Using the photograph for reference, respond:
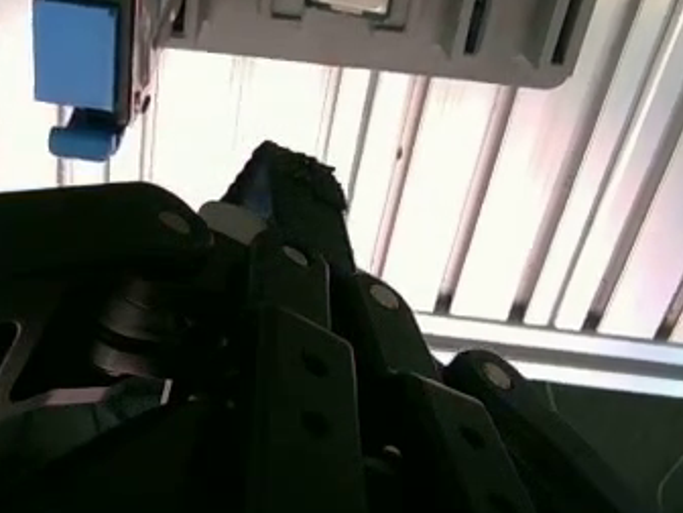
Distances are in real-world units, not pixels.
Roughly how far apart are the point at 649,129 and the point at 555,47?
0.078 meters

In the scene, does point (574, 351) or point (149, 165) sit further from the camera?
point (574, 351)

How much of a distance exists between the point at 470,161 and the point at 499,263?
0.062m

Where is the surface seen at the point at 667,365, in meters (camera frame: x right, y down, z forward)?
(0.177, 0.059, 0.467)

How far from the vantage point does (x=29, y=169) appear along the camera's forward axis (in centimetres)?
38.0

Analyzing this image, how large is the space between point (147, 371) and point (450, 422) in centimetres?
4.0

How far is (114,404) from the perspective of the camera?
10.6 cm

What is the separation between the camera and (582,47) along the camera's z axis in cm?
36.8

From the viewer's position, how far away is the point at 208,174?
1.273ft

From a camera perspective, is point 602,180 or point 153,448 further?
point 602,180

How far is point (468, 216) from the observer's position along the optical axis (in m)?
0.411

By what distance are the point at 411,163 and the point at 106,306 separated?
299mm

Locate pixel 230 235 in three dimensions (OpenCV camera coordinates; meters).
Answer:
(-0.018, -0.003, 0.127)

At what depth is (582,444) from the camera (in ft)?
0.386

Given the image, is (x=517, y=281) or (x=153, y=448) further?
(x=517, y=281)

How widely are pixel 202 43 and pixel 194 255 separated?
0.257 m

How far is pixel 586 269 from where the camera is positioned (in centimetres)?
43.0

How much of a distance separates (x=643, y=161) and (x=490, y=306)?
10.4cm

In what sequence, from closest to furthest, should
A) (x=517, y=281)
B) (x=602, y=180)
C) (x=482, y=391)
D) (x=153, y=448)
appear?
(x=153, y=448), (x=482, y=391), (x=602, y=180), (x=517, y=281)

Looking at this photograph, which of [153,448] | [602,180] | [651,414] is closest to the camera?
[153,448]

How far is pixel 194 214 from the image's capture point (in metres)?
0.114

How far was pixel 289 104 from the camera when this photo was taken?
14.61 inches

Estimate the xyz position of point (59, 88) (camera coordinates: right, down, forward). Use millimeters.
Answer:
(-71, -42, 195)
